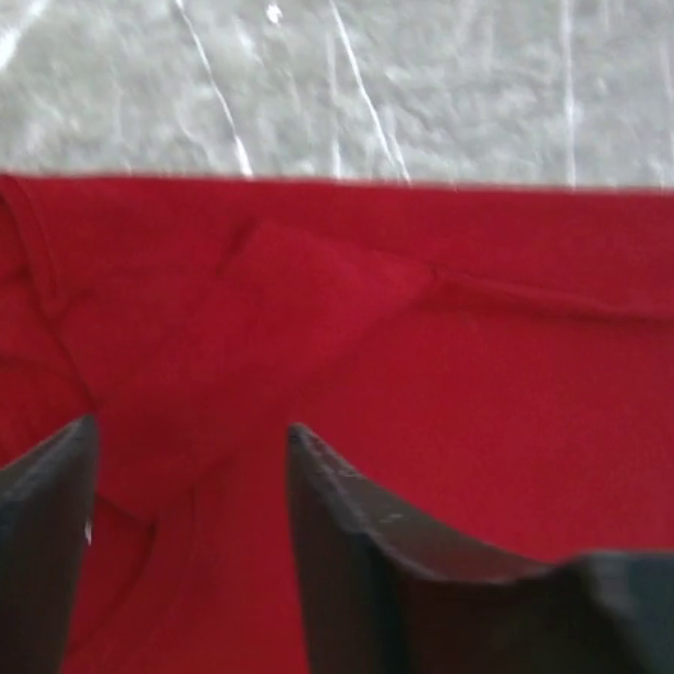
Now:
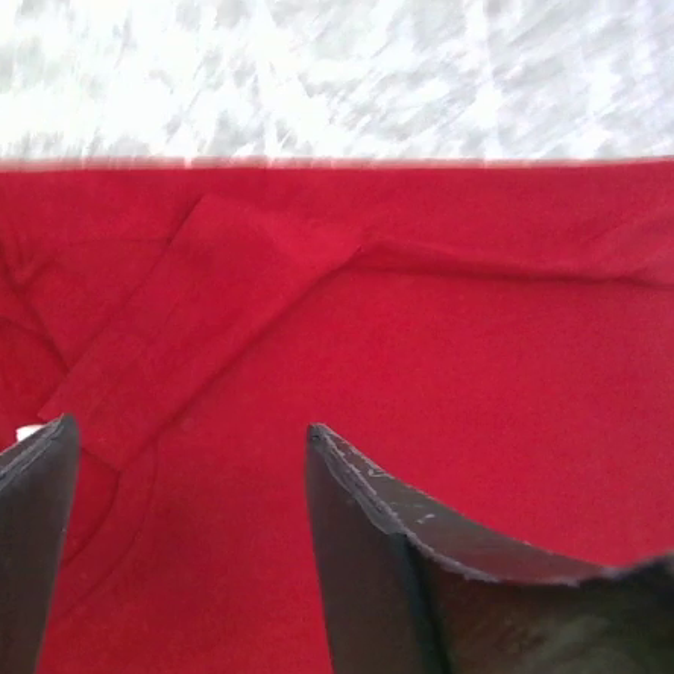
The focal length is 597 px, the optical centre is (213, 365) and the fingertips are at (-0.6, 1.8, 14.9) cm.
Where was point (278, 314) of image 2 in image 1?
[334, 357]
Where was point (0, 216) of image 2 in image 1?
[32, 234]
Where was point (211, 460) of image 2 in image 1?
[254, 515]
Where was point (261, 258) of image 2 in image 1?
[319, 291]
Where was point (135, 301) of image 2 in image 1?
[177, 338]
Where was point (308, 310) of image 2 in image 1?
[368, 352]
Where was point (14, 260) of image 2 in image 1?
[45, 288]
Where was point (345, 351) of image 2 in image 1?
[406, 399]
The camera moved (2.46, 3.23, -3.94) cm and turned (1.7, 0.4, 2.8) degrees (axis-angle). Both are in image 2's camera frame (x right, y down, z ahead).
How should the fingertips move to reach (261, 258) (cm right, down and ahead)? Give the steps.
Match in image 1: (319, 291)
Lens distortion: small
Corrected for the turn = (319, 291) rotated by (-1.7, -0.4, -2.8) degrees = (311, 304)
Shift in x = 311 - 261 = 50 px
Pixels from centre = 311 - 213 = 98 px
Depth = (focal length × move right - pixels from centre × move ahead) / shift = (597 × 2.46 - 98 × (-3.94)) / 50 = (1468.62 - (-386.12)) / 50 = 1854.74 / 50 = 37.1 cm
Right of the camera = (x - centre x) × depth / focal length = (261 - 213) × 37.1 / 597 = 3.0 cm
Down from the camera = (y - centre y) × depth / focal length = (258 - 365) × 37.1 / 597 = -6.6 cm
Offset = (right, down, depth) - fingertips = (3.0, -6.6, 37.1) - (-0.6, 1.8, 14.9) = (3.6, -8.4, 22.2) cm
Between the fingers? no
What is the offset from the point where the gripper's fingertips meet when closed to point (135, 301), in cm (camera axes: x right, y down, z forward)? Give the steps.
Match in image 1: (177, 338)
Lens distortion: small
Corrected for the turn = (177, 338) rotated by (-1.7, -0.4, -2.8) degrees = (172, 358)
Shift in y = 358 - 301 = 57 px
Pixels from centre = 358 - 365 = -7 px
Depth = (focal length × move down - pixels from centre × move ahead) / shift = (597 × 3.23 - (-7) × (-3.94)) / 57 = (1928.31 - 27.58) / 57 = 1900.73 / 57 = 33.3 cm
Right of the camera = (x - centre x) × depth / focal length = (135 - 213) × 33.3 / 597 = -4.4 cm
Down from the camera = (y - centre y) × depth / focal length = (301 - 365) × 33.3 / 597 = -3.6 cm
Offset = (right, down, depth) - fingertips = (-4.4, -3.6, 33.3) - (-0.6, 1.8, 14.9) = (-3.8, -5.4, 18.4) cm
Between the fingers? no
